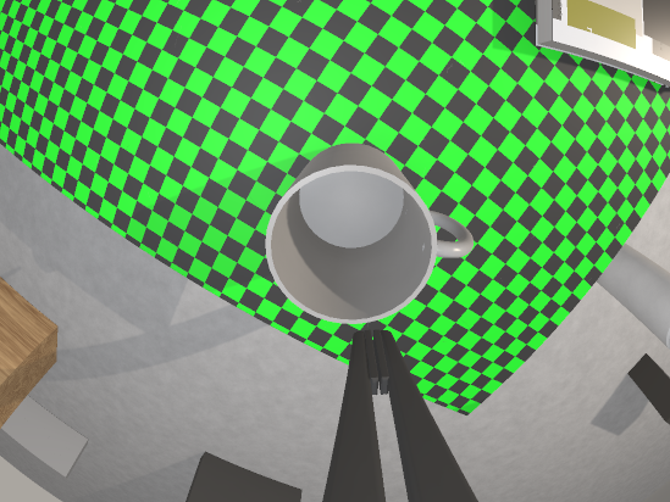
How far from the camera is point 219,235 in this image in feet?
1.001

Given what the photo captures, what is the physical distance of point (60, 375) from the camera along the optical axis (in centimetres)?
140.7

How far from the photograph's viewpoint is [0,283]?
3.818 ft

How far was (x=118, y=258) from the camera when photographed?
1.105 m

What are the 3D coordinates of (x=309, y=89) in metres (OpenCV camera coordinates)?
(-0.021, -0.125, 0.254)

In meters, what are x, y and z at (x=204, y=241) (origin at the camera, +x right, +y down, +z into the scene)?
(-0.119, -0.008, 0.308)

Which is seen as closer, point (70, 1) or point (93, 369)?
point (70, 1)

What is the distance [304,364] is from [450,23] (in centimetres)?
118.8

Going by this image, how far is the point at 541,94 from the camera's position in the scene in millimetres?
242

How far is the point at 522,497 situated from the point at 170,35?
2.697 m

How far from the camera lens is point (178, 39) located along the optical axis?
0.238 metres

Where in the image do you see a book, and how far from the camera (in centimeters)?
(620, 17), 17.9 centimeters

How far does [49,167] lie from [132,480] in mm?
2486

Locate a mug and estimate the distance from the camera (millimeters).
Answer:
[355,236], 296 millimeters

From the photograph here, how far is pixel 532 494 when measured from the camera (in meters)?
1.685

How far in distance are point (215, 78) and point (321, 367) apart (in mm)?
1136

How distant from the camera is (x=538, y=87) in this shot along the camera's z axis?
9.42 inches
